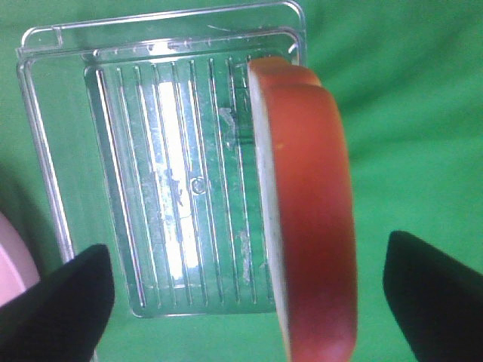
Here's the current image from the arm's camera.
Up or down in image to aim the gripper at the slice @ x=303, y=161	up
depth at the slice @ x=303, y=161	91 mm
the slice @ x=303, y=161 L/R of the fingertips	right
